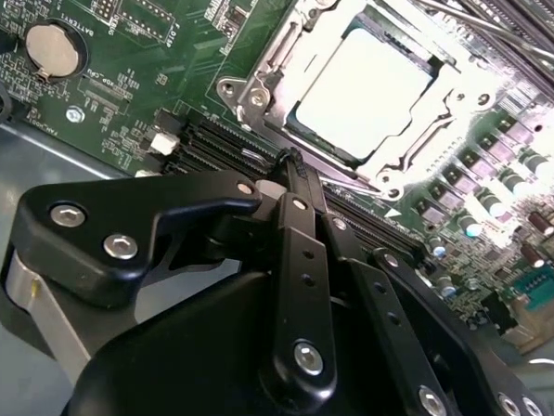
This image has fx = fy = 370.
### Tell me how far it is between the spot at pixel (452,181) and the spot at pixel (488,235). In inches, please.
about 1.9 inches

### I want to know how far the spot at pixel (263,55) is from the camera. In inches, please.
about 5.7 inches

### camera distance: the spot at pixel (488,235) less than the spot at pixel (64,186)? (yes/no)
no

